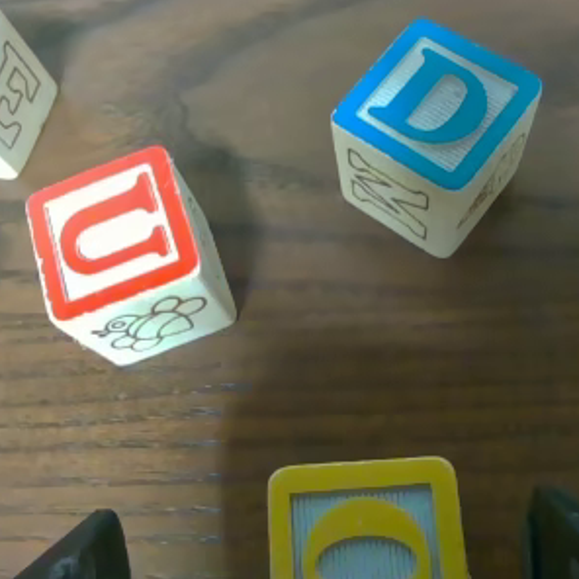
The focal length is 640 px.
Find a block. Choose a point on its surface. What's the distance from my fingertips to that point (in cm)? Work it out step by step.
Where the fingertips would meet: at (307, 559), depth ≈ 9.5 cm
Block: at (439, 110), depth ≈ 11.9 cm
Ahead = object depth − fingertip depth = 11.9 − 9.5 = 2.4 cm
Right of the fingertips ≈ 2.5 cm
Down from the fingertips ≈ -7.5 cm
Total distance = √(ahead² + right² + down²) = √(2.4² + 2.5² + (-7.5)²) = 8.3 cm
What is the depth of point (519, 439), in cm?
12.7
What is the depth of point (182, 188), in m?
0.127
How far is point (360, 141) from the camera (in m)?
0.120
